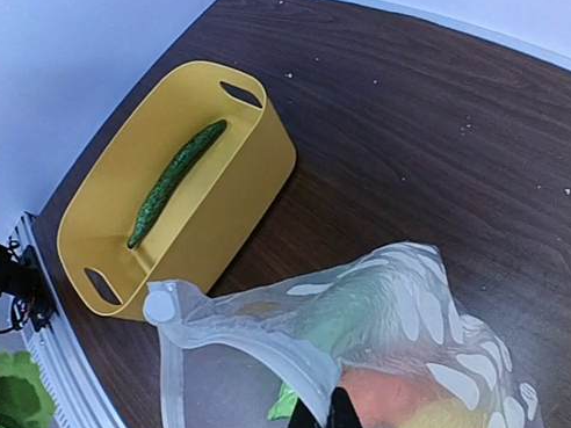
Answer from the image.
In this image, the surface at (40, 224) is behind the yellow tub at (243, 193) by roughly 31.3 cm.
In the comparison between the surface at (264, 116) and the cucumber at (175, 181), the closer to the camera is the surface at (264, 116).
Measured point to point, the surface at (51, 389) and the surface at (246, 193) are 48.0 cm apart.
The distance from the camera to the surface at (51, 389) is 53.1 cm.
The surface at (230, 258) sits 45.8 cm from the camera.
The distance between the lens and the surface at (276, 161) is 44.2 cm.
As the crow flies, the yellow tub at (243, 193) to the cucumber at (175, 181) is 18.0 cm.
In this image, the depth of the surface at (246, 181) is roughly 41.2 cm.
